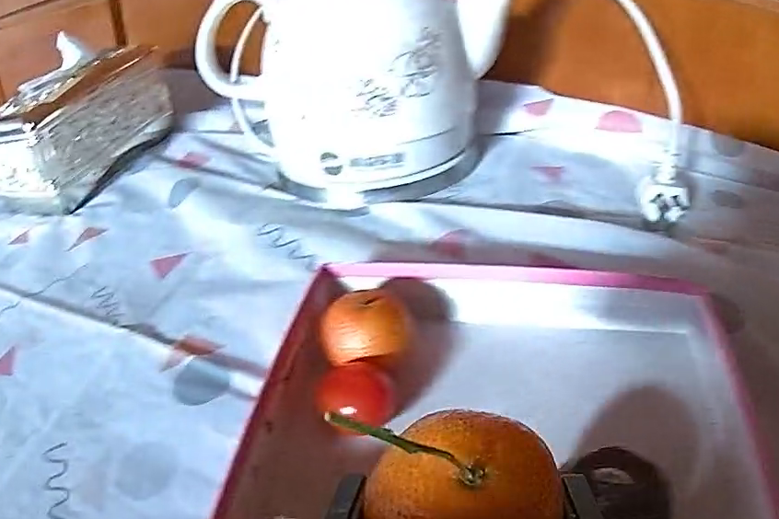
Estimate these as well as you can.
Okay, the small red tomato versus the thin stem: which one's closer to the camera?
the thin stem
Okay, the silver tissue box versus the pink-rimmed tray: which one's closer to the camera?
the pink-rimmed tray
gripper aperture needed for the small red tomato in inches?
approx. 0.9 inches
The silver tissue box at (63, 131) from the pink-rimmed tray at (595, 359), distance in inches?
approx. 17.2 inches
